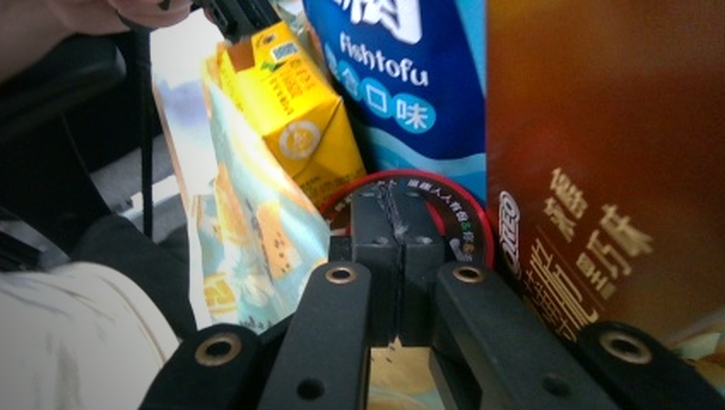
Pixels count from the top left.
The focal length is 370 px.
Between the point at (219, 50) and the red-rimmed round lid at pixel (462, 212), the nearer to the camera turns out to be the red-rimmed round lid at pixel (462, 212).
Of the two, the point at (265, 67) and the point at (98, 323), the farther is the point at (98, 323).
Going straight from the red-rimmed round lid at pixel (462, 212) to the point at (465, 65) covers 46 millimetres.
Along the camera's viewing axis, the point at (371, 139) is 143 millimetres out.
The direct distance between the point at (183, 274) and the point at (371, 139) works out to 211 millimetres.
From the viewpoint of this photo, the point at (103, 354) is 199 millimetres away.
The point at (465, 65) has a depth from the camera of 97 millimetres.
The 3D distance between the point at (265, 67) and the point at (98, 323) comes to 182 millimetres.
